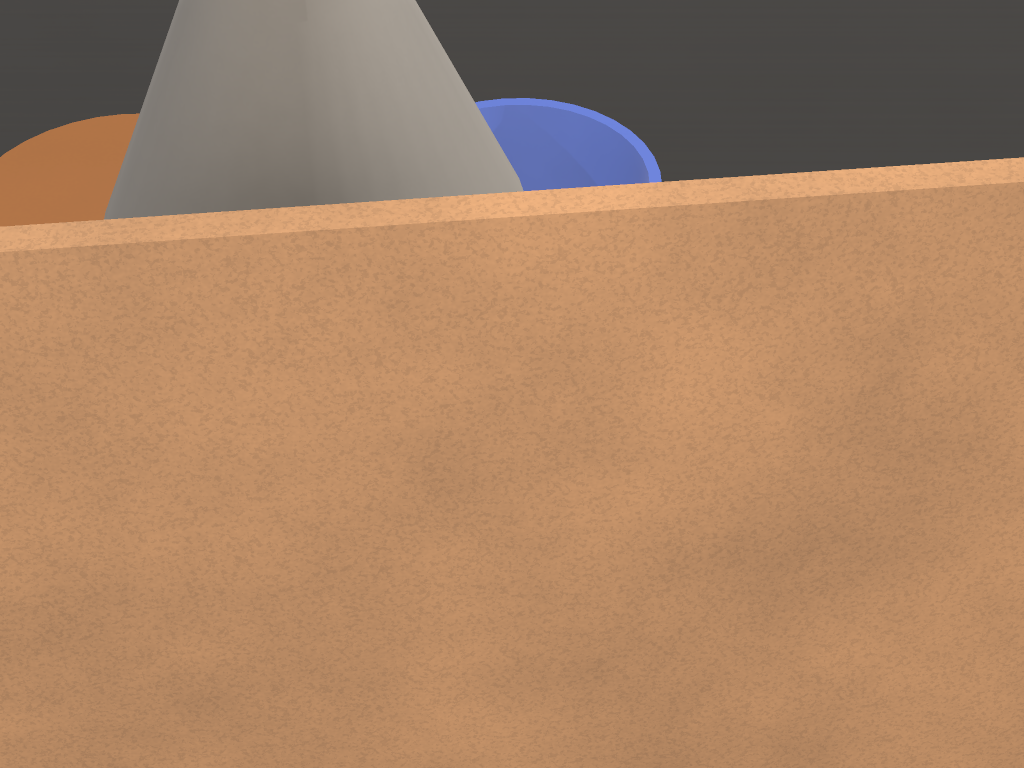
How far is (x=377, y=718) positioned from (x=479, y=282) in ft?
0.363

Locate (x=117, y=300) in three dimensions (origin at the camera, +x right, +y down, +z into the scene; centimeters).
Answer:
(-6.0, -1.3, 28.8)

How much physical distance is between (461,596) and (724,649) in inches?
2.14

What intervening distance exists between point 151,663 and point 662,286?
0.403 feet

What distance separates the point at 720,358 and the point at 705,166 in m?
0.618

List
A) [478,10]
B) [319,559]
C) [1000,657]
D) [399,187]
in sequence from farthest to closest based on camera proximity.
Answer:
[478,10] → [1000,657] → [319,559] → [399,187]

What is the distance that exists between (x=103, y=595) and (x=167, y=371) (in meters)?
0.055

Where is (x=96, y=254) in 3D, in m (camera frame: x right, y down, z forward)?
(-0.062, -0.019, 0.282)

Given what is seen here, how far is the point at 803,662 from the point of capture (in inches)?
14.45

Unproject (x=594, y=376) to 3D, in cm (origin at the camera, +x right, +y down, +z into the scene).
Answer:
(1.3, -0.1, 30.9)

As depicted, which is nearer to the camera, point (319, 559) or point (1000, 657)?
point (319, 559)

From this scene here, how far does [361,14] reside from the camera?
0.296 m

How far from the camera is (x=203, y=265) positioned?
285 millimetres

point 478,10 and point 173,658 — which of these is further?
point 478,10

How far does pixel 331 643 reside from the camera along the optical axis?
0.349 metres

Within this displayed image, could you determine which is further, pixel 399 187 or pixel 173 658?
pixel 173 658

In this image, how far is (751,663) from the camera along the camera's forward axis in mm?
366

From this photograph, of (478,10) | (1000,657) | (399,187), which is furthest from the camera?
(478,10)

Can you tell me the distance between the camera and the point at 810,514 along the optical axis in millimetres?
337

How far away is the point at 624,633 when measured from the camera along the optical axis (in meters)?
0.356

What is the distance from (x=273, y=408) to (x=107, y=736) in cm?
9.2

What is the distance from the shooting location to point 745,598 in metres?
0.352

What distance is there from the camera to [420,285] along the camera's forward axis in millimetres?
292
